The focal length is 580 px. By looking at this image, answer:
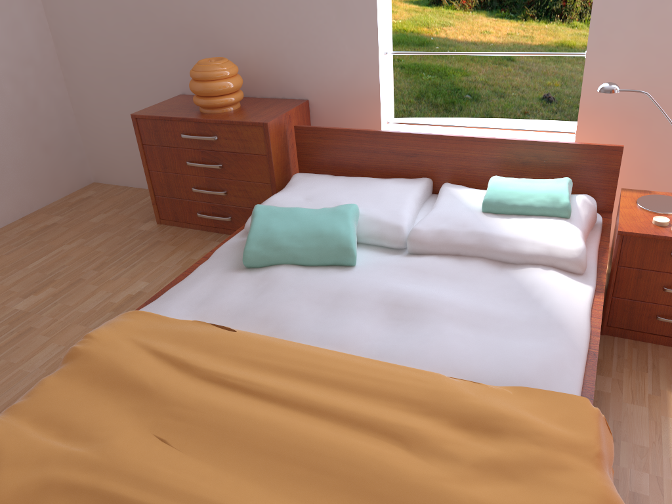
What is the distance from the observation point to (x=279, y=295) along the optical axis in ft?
6.27

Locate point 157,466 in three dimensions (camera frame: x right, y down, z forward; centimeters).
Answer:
(-40, 48, 130)

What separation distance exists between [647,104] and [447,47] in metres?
2.44

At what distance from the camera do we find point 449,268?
6.56 ft

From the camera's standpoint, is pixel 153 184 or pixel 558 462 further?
pixel 153 184

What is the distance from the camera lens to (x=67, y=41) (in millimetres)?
3454

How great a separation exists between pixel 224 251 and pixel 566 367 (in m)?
1.28

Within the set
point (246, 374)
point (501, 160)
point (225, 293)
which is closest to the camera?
point (246, 374)

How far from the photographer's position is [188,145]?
2904 mm

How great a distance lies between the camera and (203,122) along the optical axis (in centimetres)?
279

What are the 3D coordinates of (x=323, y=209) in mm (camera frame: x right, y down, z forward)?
(-49, -164, 2223)

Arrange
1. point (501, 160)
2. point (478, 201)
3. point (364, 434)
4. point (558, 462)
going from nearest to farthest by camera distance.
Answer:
point (558, 462) < point (364, 434) < point (478, 201) < point (501, 160)

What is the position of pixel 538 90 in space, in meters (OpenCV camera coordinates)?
(1.55, -1.24, 4.46)

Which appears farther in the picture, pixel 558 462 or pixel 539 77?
pixel 539 77

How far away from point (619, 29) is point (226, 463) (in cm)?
212

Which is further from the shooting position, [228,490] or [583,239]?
[583,239]

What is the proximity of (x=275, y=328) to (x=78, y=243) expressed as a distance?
1810 millimetres

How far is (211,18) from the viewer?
298 cm

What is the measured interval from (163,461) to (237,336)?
0.45 metres

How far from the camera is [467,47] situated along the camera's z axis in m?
4.49

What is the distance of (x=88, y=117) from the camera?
3.67 m

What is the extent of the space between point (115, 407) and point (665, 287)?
5.71 feet

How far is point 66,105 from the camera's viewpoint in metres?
3.65
